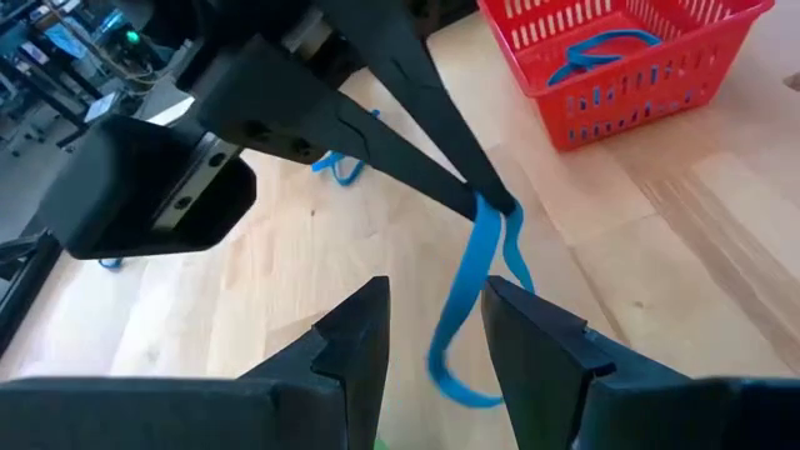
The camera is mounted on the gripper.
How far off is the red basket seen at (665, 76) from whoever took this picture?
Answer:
20.7 cm
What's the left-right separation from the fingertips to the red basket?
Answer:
Right by 12.5 cm
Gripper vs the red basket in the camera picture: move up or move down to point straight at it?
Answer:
Up
